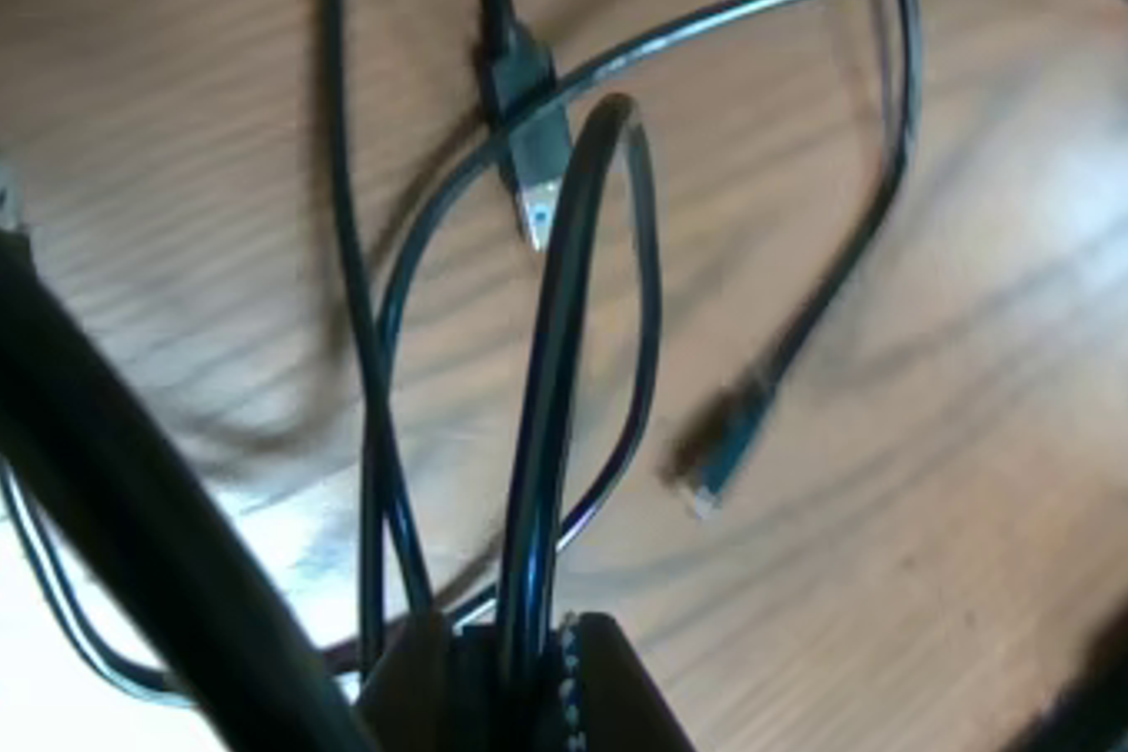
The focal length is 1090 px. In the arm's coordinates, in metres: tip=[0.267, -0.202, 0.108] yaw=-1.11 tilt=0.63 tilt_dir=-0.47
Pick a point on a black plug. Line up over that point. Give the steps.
Black plug: pixel (520, 61)
Going straight down, the gripper lands at: (180, 421)
Error right in the picture ≈ 0.067 m
Error up in the picture ≈ 0.068 m
Picture right, in the arm's axes = (cos(yaw), sin(yaw)) = (cos(-1.11), sin(-1.11)) = (0.445, -0.896)
Picture up, in the arm's axes = (-sin(yaw), cos(yaw)) = (0.896, 0.445)
Move = error right × picture right + error up × picture up = 0.067 × (0.445, -0.896) + 0.068 × (0.896, 0.445) = (0.091, -0.030) m
New position = tip + move = (0.267, -0.202) + (0.091, -0.030) = (0.358, -0.232) m
Length of the move = √(0.091² + (-0.030)²) = 0.096 m
Already lined up (within 0.02 m)? 0.096 ≥ 0.02, so no
